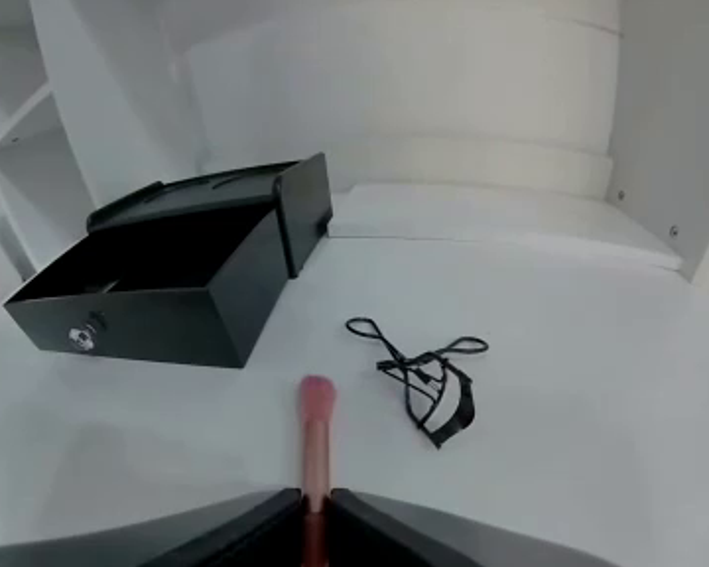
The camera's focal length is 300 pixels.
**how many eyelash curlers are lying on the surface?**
just one

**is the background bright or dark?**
bright

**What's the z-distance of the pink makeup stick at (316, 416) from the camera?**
The camera is 12.5 cm from the pink makeup stick at (316, 416).

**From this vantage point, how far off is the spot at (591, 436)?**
That's 11.6 cm.

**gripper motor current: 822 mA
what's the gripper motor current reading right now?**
the gripper motor current is 822 mA.

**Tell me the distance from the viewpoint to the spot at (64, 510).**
Estimated at 7.9 cm.

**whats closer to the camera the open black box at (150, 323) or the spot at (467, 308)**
the open black box at (150, 323)

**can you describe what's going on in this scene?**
a gripper is holding a pink brush-like stick over a white surface. an open dark box with a lock on the front sits to the left, and a black eyelash curler lies to the right. the walls around them are white or pale too.

